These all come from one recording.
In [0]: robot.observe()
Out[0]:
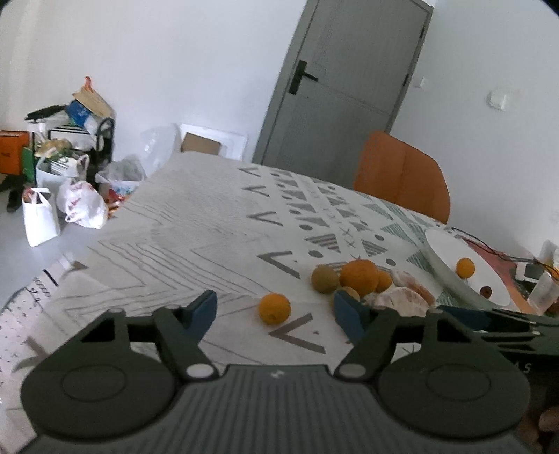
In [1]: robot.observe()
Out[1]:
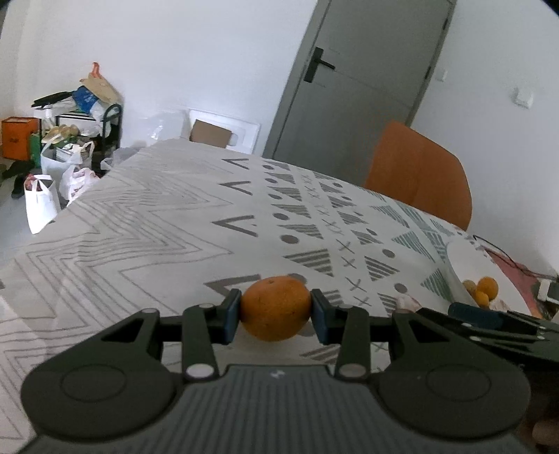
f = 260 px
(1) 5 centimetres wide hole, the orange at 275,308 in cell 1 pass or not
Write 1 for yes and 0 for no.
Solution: 1
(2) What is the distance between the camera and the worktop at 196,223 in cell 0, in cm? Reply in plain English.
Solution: Approximately 26.0 centimetres.
